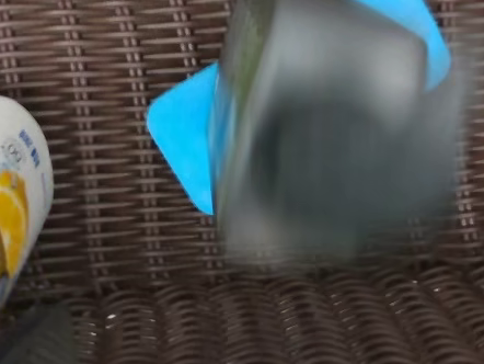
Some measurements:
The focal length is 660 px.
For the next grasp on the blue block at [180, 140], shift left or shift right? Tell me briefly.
To center on the blue block at [180, 140], the arm must translate left.
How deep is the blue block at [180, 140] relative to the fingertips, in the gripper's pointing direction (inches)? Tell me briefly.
To be level with the blue block at [180, 140], the gripper must still advance 5.7 in.
